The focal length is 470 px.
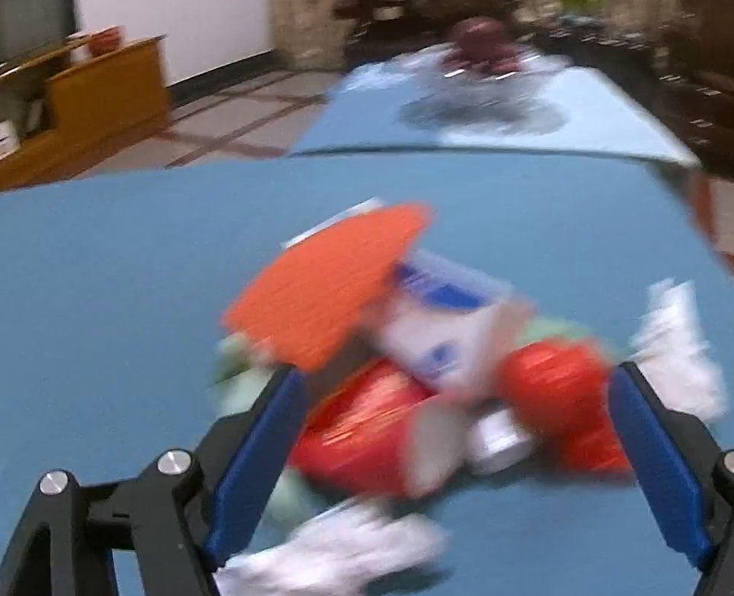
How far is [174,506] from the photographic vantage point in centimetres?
6.9

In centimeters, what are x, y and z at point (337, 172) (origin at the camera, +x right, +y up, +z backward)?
(-3.8, 14.9, -54.2)

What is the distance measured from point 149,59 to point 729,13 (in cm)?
328.4

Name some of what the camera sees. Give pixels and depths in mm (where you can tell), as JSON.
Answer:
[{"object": "white-and-blue carton", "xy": [448, 324], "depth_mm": 222}, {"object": "orange ridged disc", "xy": [328, 279], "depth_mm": 254}, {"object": "blue table", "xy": [41, 302]}]

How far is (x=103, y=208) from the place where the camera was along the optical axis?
0.558 metres

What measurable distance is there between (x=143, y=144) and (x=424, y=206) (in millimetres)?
2562

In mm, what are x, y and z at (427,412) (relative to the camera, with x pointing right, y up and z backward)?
(26, -52, -206)

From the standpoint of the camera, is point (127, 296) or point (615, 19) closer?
point (127, 296)

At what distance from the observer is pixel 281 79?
10.709 ft

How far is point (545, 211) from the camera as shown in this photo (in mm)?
429

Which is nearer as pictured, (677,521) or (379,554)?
(677,521)

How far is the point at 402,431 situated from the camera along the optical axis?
200 mm

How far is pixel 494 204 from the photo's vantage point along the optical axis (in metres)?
0.450

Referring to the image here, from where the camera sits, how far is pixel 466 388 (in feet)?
0.712

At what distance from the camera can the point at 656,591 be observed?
0.157m

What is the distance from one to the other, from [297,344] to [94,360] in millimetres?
220

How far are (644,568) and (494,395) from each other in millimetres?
122

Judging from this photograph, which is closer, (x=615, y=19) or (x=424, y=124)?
(x=424, y=124)
